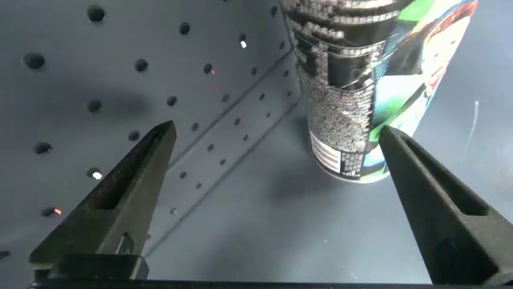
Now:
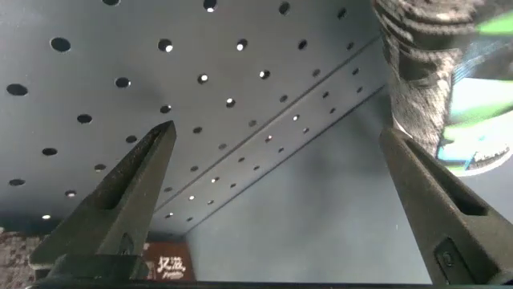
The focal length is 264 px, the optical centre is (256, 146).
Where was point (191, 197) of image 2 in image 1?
hidden
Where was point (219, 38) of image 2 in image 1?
[112, 55]
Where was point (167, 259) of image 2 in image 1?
out of view
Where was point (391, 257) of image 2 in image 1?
[328, 275]
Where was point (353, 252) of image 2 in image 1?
[292, 281]
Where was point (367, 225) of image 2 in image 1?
[299, 247]
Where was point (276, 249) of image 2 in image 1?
out of view
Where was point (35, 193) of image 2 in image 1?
out of view
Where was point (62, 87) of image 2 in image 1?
out of view
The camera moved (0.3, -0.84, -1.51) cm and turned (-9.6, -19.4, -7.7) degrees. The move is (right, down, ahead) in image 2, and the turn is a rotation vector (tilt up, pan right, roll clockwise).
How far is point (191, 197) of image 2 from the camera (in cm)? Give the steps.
In image 1: hidden, so can't triangulate
Depth ~ 20.9 cm
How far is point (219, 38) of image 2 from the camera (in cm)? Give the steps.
In image 1: (112, 55)
Lens distortion: small
Without the rotation = (112, 55) rotated by (9.6, 19.4, 7.7) degrees = (222, 3)
Shift in y = 3 - 38 = -35 px
Pixels from centre = 3 - 146 = -143 px
Depth = (focal length * move down - pixels from centre * move ahead) / shift = (264 * (-0.84) - (-143) * (-1.51)) / (-35) = (-221.76 - 215.93) / (-35) = -437.69 / (-35) = 12.5 cm
